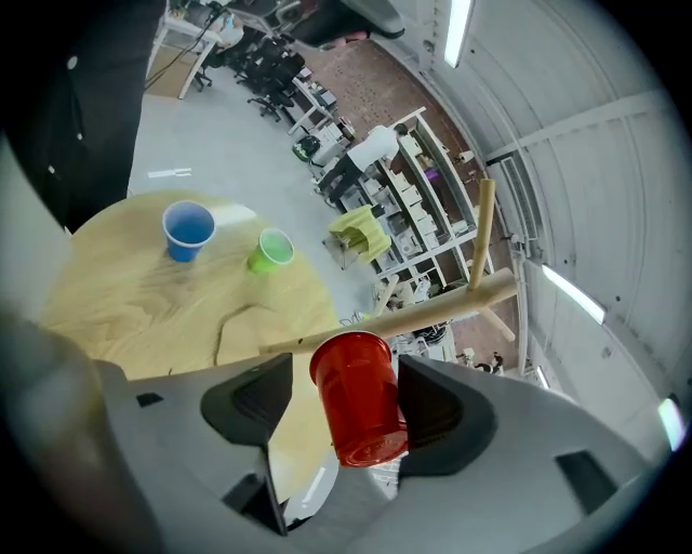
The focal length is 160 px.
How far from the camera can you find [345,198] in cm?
259.4

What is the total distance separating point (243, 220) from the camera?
0.333 m

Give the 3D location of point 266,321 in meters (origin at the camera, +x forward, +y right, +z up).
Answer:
(0.285, -0.144, -0.089)

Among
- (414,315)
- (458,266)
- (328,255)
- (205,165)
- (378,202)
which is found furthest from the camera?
(458,266)

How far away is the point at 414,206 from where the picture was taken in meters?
2.354

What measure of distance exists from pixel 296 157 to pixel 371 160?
1.252m

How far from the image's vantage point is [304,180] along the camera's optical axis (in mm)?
2216

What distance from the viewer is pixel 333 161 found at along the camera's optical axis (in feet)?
8.555

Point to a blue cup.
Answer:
(189, 231)

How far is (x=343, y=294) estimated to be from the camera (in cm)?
192.7

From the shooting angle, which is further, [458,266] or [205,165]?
[458,266]

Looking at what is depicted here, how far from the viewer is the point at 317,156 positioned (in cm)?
251.7

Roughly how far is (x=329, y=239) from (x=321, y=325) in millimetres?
1794

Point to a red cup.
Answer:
[359,399]

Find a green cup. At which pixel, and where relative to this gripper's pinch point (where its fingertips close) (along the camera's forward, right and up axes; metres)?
(271,250), offset (0.209, -0.138, 0.102)

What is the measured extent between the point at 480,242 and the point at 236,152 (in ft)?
7.333

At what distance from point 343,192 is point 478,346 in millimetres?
5158

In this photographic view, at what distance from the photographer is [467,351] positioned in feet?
8.480

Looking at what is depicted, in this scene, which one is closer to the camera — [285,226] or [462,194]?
[285,226]

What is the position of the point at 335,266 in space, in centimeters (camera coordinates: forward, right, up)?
(202.8, -9.5, 9.6)
